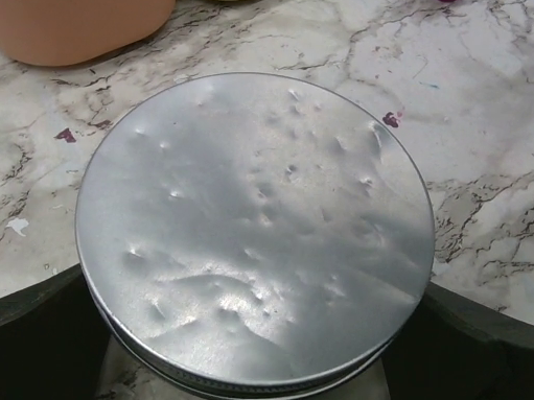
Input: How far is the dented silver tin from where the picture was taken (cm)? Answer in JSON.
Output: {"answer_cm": 9.0}
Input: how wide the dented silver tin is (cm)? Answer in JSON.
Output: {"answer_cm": 7.9}
